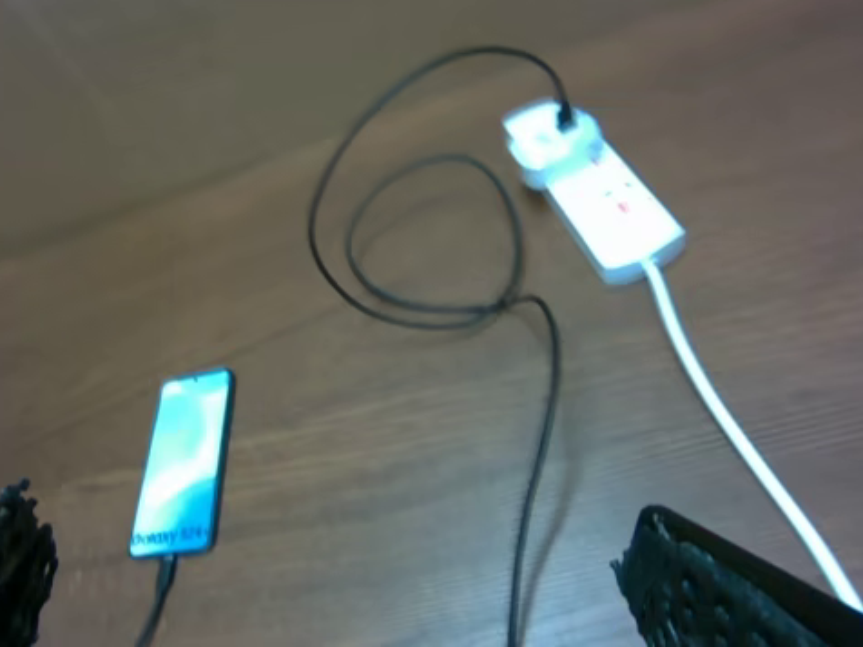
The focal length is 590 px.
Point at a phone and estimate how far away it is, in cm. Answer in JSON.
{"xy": [180, 495], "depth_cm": 46.9}
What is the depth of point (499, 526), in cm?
37.6
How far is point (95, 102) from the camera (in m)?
0.65
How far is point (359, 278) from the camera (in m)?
0.54
